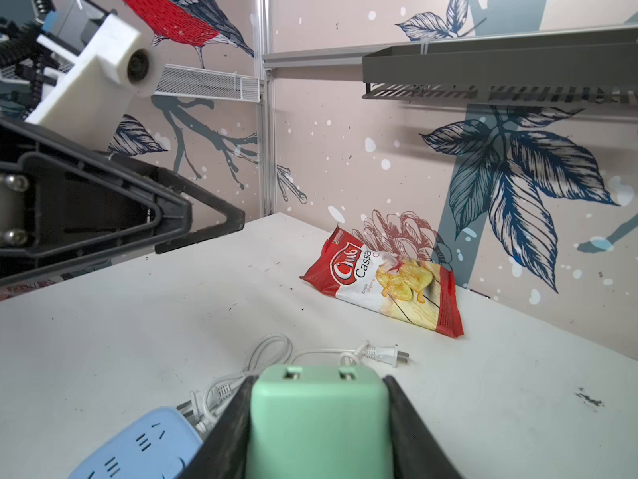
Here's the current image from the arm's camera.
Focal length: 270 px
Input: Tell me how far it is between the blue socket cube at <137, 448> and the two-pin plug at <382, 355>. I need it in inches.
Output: approx 11.4 in
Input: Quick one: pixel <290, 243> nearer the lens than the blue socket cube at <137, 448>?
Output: no
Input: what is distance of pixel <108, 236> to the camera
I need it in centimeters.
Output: Its depth is about 12.3 cm.
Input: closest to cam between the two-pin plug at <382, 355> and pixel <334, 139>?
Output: The two-pin plug at <382, 355>, it seems.
